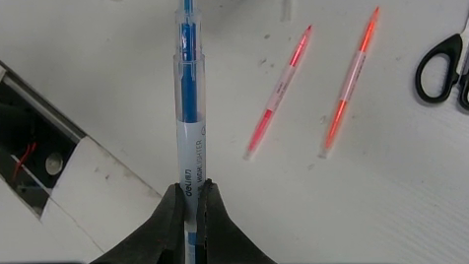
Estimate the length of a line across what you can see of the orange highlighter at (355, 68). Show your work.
Actual size ≈ 14.8 cm
Edge pixels: (322, 157), (378, 7)
Size in pixels = √((378 - 322)² + (157 - 7)²) = 160 px
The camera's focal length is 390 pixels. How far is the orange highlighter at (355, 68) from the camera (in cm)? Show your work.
Distance = focal length × actual size / size in pixels = 390 × 14.8 / 160 = 36.1 cm
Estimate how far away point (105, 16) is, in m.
0.516
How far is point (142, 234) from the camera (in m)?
0.094
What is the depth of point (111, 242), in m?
0.455
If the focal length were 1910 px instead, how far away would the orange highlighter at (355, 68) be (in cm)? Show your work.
Distance = focal length × actual size / size in pixels = 1910 × 14.8 / 160 = 176.7 cm
